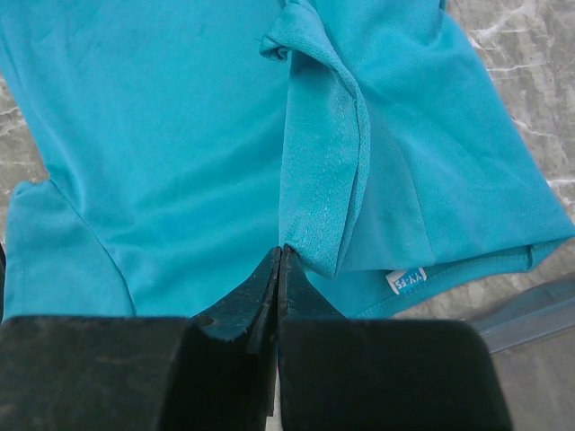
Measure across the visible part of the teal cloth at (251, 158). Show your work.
Physical size ≈ 35.5 cm
Opposite edges: (43, 158), (531, 158)
Apparent size = 531 − 43 = 488 px
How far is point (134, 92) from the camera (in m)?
0.269
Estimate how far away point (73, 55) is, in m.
0.274
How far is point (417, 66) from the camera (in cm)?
21.8
